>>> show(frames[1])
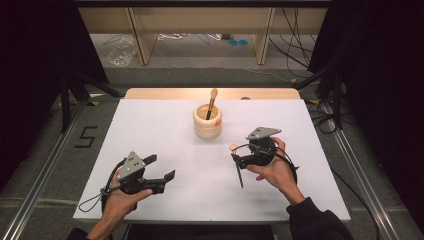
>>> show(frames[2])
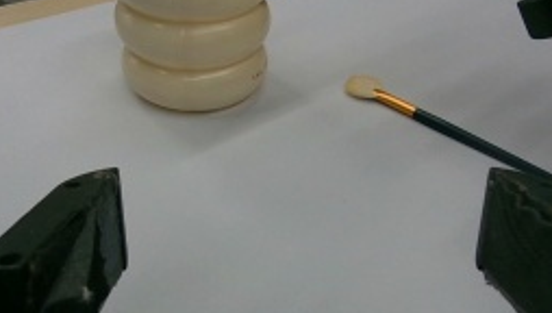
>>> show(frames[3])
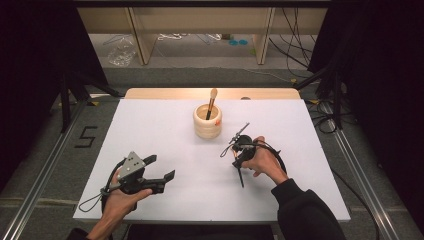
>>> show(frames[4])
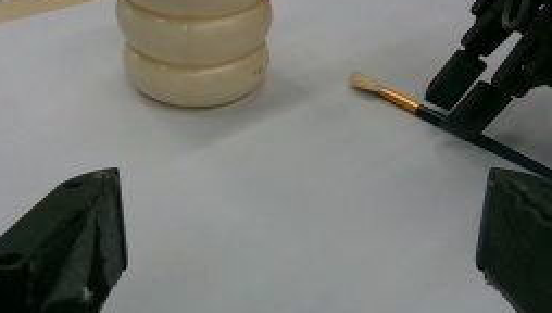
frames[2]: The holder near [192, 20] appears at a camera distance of 274 mm.
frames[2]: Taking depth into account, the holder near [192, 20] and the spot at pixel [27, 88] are 144 mm apart.
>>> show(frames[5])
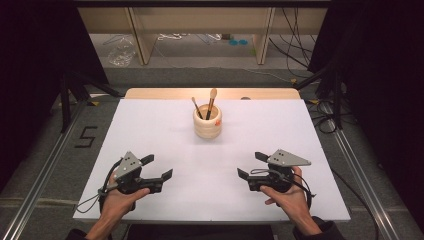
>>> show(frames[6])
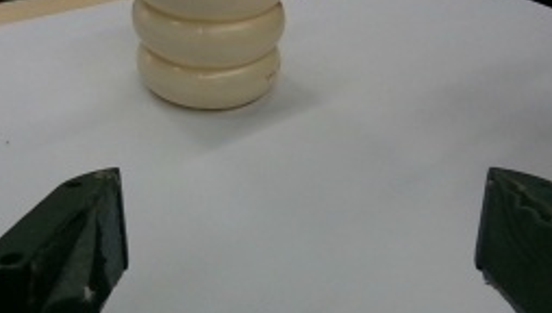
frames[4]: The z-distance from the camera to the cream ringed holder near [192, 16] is 274 mm.
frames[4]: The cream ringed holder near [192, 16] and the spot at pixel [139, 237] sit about 130 mm from each other.
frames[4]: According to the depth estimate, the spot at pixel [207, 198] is 259 mm from the camera.
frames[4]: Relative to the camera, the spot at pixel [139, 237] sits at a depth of 234 mm.
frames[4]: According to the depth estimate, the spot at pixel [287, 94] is 345 mm from the camera.
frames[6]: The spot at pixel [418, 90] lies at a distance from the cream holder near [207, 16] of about 182 mm.
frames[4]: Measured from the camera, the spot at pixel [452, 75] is 317 mm away.
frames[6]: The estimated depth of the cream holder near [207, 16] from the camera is 276 mm.
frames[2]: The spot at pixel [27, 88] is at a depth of 332 mm.
